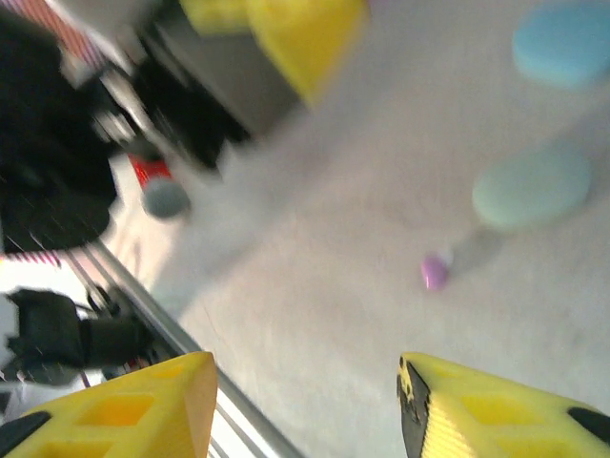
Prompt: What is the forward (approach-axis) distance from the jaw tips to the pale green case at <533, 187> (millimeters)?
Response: 131 mm more.

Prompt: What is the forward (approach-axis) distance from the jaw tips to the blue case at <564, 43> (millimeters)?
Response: 172 mm more.

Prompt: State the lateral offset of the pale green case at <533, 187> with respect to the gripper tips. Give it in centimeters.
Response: From here, 12.9 cm to the right.

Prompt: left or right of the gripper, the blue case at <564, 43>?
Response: The blue case at <564, 43>? right.

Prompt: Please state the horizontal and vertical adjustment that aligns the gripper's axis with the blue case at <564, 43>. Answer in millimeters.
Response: It's 150 mm to the right and 75 mm up.

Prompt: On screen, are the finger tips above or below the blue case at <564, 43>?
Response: The finger tips appear below the blue case at <564, 43> in the frame.

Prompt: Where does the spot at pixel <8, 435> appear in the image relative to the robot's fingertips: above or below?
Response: In the image, the spot at pixel <8, 435> is below the robot's fingertips.

